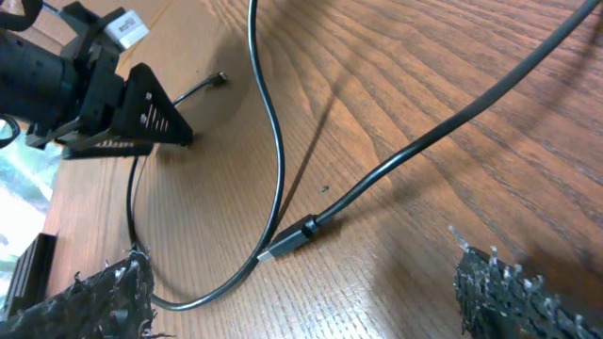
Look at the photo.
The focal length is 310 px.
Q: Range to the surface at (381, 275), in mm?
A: 135 millimeters
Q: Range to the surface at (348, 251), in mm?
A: 149 millimeters
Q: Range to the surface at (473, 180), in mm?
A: 128 millimeters
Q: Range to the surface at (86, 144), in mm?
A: 227 millimeters
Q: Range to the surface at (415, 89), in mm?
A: 165 millimeters
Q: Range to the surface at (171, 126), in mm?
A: 268 millimeters
